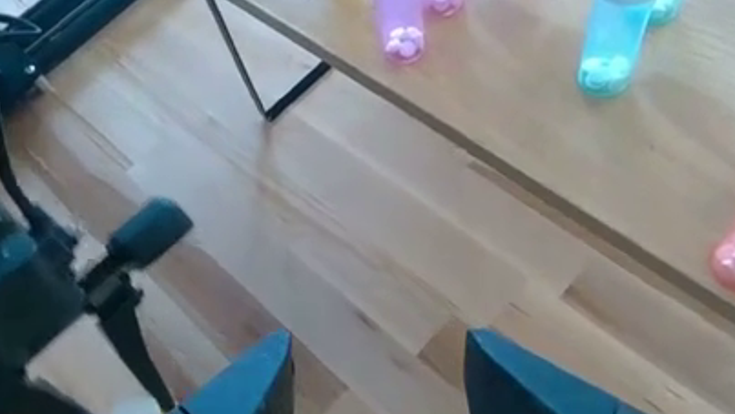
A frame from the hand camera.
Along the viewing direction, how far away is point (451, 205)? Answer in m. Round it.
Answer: Depth: 0.44 m.
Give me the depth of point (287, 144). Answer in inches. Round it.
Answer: It's 19 in away.
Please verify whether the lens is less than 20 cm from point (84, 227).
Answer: Nope.
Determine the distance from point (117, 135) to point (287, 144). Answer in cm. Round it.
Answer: I get 16 cm.
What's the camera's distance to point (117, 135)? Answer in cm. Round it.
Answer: Somewhere near 53 cm.
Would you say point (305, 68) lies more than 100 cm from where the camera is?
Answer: Nope.
